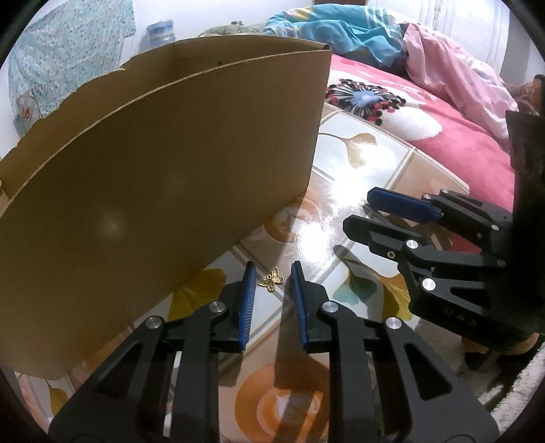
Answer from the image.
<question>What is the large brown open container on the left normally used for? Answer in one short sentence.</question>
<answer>It is normally used for holding or storing things.</answer>
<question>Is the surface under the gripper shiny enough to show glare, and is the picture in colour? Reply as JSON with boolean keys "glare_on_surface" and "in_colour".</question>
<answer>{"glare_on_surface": true, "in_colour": true}</answer>
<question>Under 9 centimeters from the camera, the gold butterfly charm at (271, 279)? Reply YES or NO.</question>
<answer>NO.</answer>
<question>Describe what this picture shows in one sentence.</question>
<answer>Black gripper fingers are positioned around a tiny gold-coloured trinket on a patterned tile-like surface, with a large brown open box on the left and a bed with pink and blue fabrics in the background.</answer>
